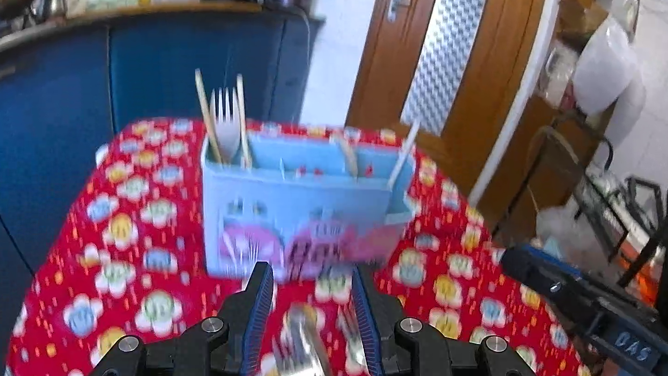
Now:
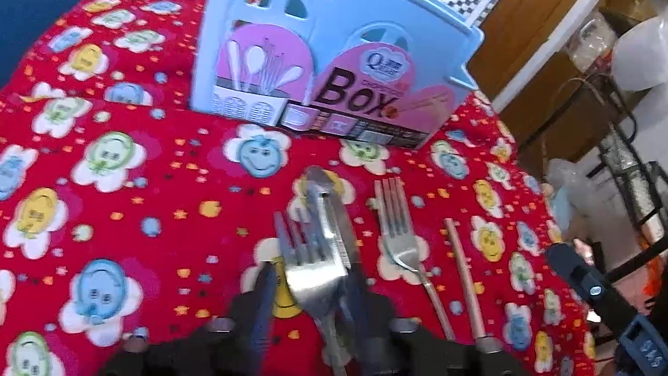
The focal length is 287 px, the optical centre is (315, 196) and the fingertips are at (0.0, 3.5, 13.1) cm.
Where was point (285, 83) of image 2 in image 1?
[265, 256]
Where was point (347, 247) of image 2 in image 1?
[320, 357]
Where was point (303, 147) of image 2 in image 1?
[287, 291]
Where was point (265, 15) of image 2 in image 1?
[242, 217]
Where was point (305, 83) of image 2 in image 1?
[278, 254]
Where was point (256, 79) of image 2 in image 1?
[246, 256]
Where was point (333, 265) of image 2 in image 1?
[311, 368]
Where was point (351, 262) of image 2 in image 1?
[323, 368]
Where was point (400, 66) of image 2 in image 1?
[341, 228]
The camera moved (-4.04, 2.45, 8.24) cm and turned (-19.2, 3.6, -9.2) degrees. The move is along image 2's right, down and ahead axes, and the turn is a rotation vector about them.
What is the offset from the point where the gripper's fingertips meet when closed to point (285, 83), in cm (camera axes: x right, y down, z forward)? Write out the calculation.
Match in image 1: (265, 256)
Lens distortion: too large to triangulate
Depth ≈ 14.9 cm
Right of the camera ≈ -1.7 cm
Down from the camera ≈ -6.2 cm
From the fingertips = (right, down, depth) − fingertips = (-1.7, -6.2, 14.9) − (0.0, 3.5, 13.1) = (-1.7, -9.7, 1.8) cm
Is that point where the fingertips would close? no
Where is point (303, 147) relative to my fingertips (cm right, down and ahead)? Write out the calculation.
Match in image 1: (287, 291)
Lens distortion: too large to triangulate
Depth ≈ 17.5 cm
Right of the camera = (x − centre x) × depth ÷ focal length = (303 − 315) × 17.5 ÷ 287 = -0.7 cm
Down from the camera = (y − centre y) × depth ÷ focal length = (147 − 196) × 17.5 ÷ 287 = -3.0 cm
From the fingertips = (right, down, depth) − fingertips = (-0.7, -3.0, 17.5) − (0.0, 3.5, 13.1) = (-0.7, -6.5, 4.4) cm
Is that point where the fingertips would close? no
